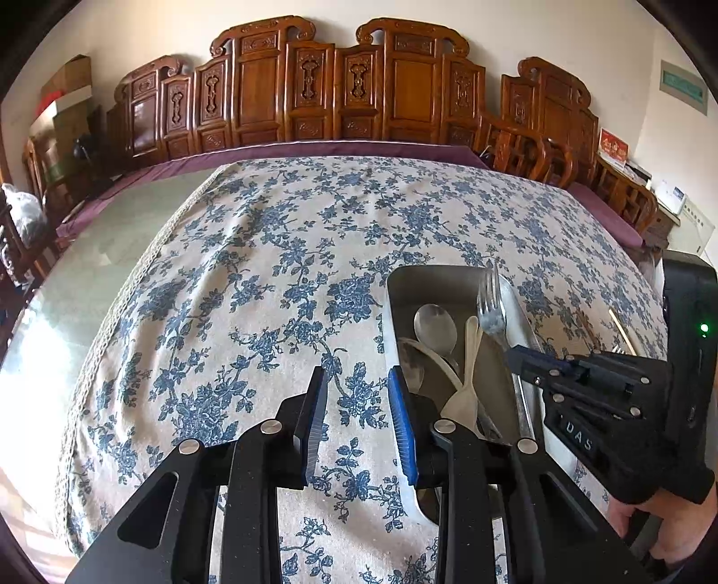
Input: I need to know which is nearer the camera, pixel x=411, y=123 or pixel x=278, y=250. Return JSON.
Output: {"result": "pixel x=278, y=250"}
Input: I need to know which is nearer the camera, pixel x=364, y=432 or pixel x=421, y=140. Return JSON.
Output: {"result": "pixel x=364, y=432"}
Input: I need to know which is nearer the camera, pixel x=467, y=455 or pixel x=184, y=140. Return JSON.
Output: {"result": "pixel x=467, y=455"}
